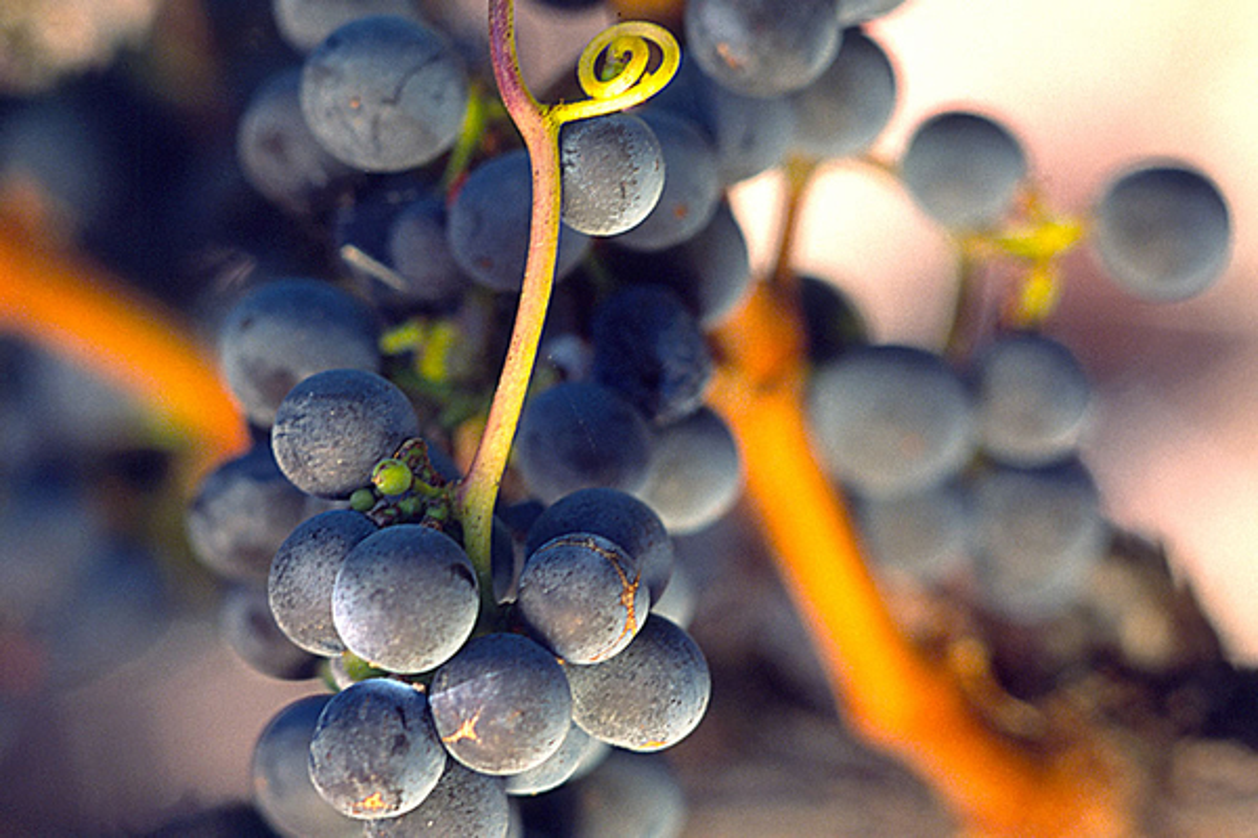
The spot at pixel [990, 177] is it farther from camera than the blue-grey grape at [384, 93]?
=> yes
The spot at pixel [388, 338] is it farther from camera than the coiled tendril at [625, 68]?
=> yes
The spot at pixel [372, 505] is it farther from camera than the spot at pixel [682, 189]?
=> no
